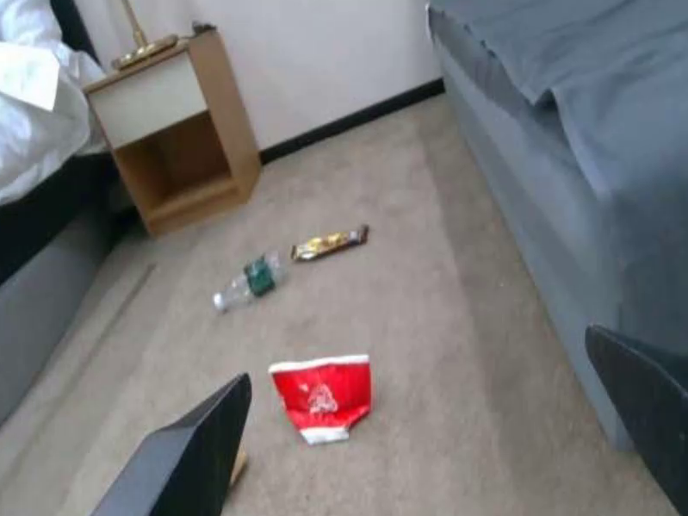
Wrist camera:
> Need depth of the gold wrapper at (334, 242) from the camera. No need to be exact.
107 cm.
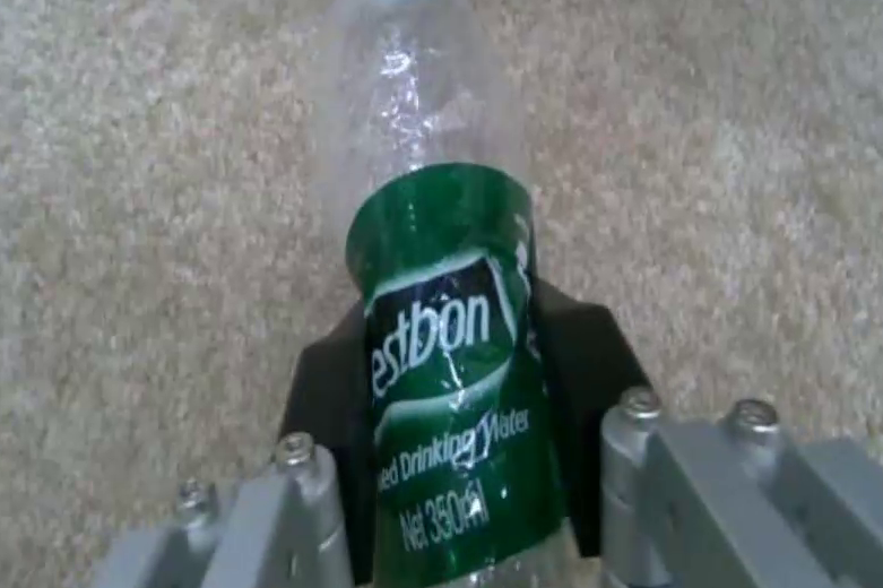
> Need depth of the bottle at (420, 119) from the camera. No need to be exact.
12 cm.
